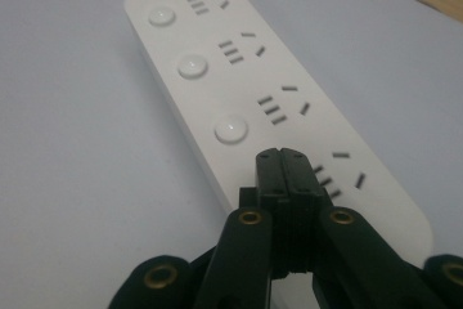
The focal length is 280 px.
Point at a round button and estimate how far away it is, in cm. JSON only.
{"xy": [232, 126], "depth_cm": 12.7}
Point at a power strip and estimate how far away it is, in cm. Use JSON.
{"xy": [252, 106], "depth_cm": 13.3}
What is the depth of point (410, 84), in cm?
18.4
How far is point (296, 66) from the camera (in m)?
0.145
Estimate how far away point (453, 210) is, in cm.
14.8
